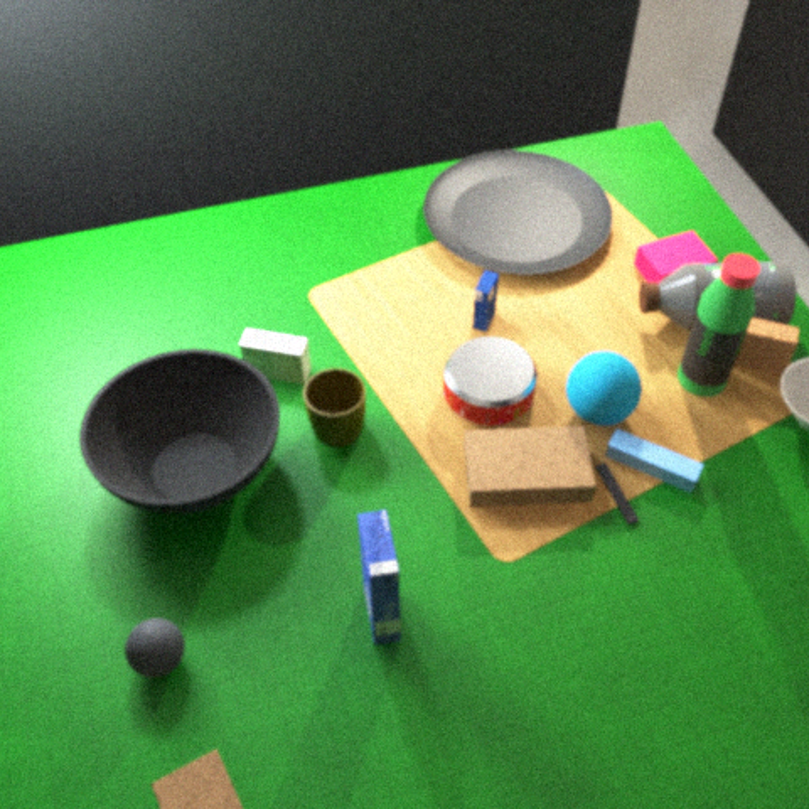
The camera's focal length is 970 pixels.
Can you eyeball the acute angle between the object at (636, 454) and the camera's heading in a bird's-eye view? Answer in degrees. 60
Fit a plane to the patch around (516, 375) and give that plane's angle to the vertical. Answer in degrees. 90
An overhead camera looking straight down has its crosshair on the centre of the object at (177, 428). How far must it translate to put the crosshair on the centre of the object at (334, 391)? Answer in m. 0.131
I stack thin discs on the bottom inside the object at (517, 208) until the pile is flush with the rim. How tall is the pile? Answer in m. 0.013
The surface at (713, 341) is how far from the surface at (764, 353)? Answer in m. 0.088
